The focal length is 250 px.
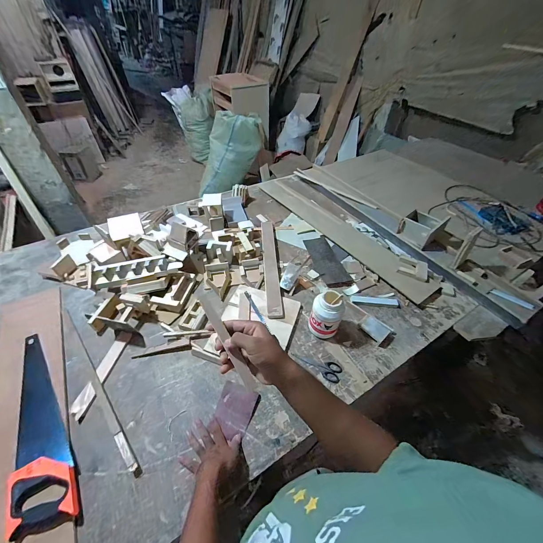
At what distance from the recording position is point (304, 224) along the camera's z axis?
1233mm

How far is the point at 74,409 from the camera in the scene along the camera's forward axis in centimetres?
66.2

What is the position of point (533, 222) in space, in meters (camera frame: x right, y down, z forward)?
(1.229, -0.228, 1.185)

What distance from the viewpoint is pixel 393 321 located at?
0.883 m

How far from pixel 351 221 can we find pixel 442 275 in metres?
0.493

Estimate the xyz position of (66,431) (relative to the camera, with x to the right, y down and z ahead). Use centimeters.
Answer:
(-51.0, 39.8, 62.9)

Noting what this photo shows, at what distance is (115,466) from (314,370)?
0.548 metres

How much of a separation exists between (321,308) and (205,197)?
78.1 centimetres

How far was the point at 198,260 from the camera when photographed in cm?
104.9

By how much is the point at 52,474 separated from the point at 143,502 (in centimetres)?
20.5

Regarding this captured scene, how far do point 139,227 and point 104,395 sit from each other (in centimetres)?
61.1

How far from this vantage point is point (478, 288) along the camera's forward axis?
0.941m

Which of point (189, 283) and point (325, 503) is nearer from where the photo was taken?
point (325, 503)

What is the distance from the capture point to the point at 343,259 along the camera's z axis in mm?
1098

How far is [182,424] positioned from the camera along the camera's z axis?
25.66 inches

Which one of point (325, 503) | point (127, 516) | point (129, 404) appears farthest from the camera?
point (129, 404)

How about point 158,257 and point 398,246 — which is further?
point 398,246

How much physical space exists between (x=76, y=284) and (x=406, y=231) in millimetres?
1372

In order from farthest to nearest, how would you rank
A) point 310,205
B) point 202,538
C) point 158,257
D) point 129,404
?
1. point 310,205
2. point 158,257
3. point 129,404
4. point 202,538

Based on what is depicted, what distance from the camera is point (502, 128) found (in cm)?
201.6

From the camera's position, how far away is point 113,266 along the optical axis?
881 millimetres

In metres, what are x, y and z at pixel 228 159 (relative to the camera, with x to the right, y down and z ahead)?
(-0.458, -1.194, 2.703)

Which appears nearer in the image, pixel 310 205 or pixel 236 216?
pixel 236 216
